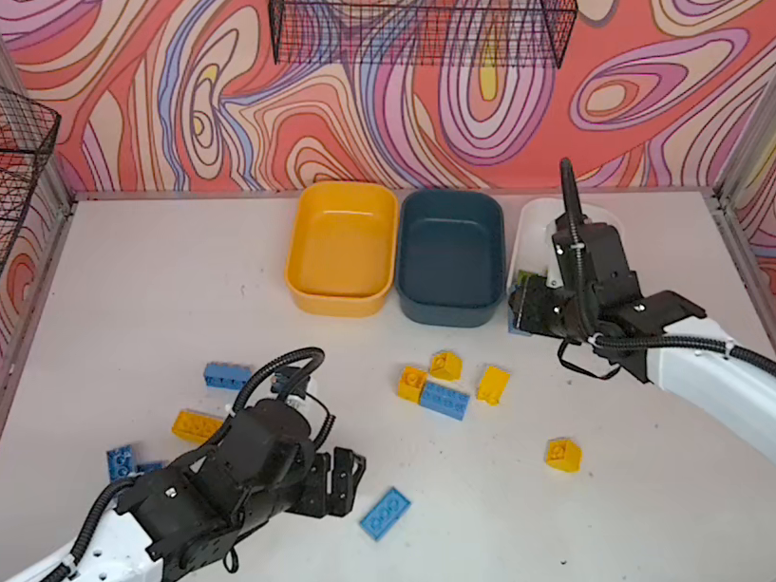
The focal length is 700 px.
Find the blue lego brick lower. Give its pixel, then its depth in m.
(392, 507), 0.878 m
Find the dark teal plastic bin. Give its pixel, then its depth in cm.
(452, 245), 114.9 cm
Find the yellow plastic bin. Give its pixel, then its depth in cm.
(344, 238), 116.2 cm
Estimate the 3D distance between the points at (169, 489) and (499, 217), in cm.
71.4
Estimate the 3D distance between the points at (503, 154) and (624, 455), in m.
0.556
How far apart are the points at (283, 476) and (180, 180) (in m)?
0.776
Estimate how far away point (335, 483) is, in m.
0.713
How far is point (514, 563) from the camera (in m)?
0.838
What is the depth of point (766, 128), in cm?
116.7
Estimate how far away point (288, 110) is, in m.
1.158
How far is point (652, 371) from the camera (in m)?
0.619
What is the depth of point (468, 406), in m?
0.977
